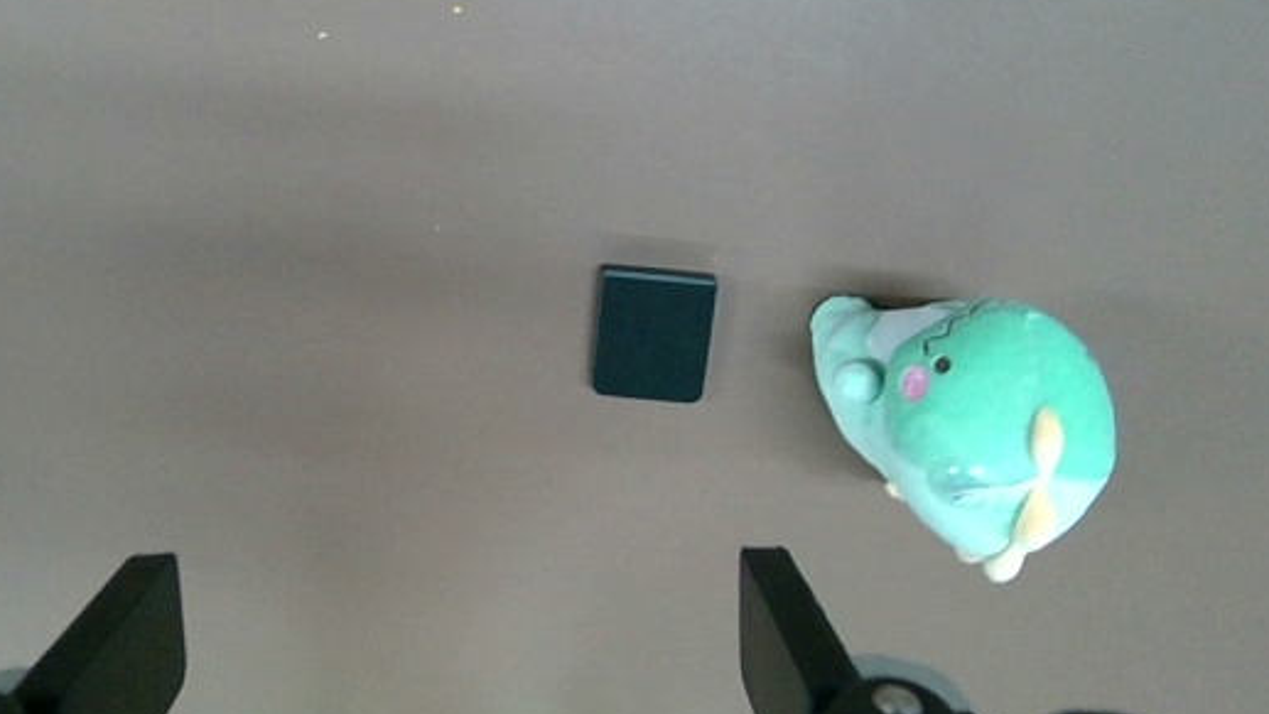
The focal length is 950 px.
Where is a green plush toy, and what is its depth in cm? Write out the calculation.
Location: (973, 401)
Opposite edges: (885, 476), (1046, 315)
Apparent span = sqrt((1046 - 885)^2 + (476 - 315)^2) = 228 px
Physical span ≈ 11.4 cm
Depth = focal length * physical span / apparent span = 950 * 11.4 / 228 = 47.5 cm
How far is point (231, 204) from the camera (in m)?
0.602
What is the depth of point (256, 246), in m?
0.608
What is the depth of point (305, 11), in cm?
57.2
